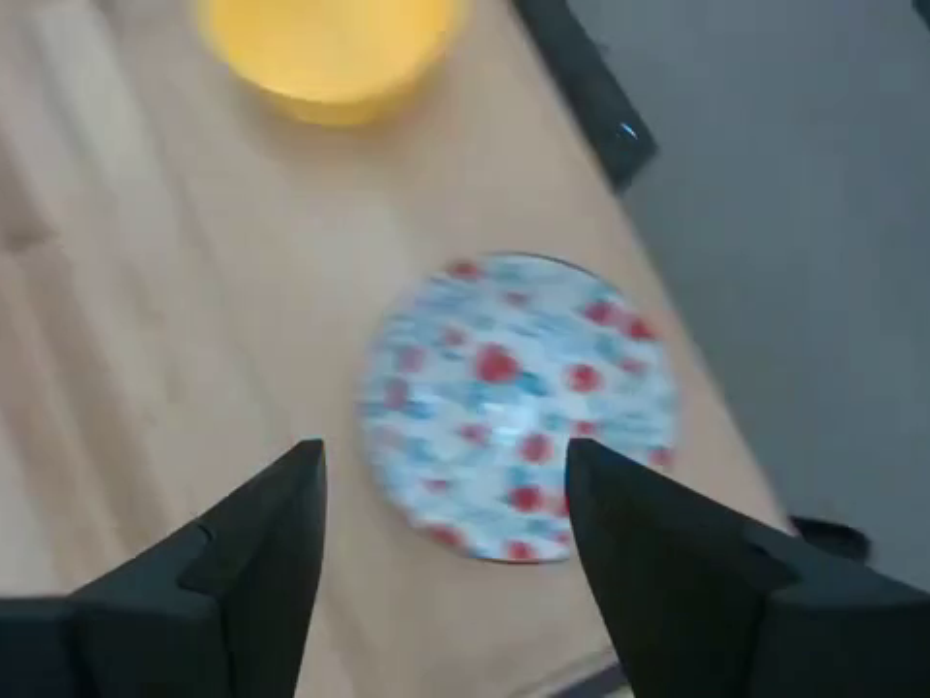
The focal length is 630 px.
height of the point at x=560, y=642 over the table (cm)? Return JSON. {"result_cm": 14.7}
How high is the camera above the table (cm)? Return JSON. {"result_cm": 44.6}
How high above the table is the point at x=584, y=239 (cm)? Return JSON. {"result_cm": 14.8}
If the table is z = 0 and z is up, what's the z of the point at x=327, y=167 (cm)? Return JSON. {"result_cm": 14.7}
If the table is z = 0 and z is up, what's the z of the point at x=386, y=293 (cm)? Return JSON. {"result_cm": 14.7}
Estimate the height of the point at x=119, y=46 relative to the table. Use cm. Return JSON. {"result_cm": 0.0}
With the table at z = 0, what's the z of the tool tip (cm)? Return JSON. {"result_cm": 33.5}
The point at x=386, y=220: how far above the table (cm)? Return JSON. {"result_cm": 14.7}
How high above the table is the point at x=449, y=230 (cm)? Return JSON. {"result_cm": 14.7}
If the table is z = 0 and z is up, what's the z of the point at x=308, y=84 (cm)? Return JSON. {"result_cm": 18.4}
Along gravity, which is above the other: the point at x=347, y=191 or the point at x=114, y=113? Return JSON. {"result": "point at x=347, y=191"}
